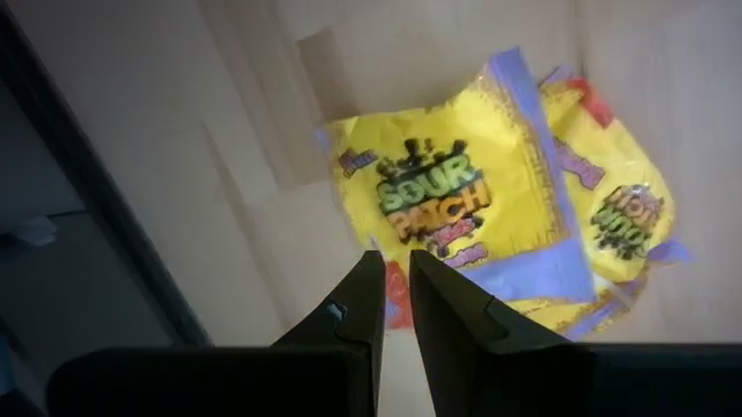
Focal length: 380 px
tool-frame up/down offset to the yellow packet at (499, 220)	Up by 1 cm.
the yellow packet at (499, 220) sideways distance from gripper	Right by 3 cm.
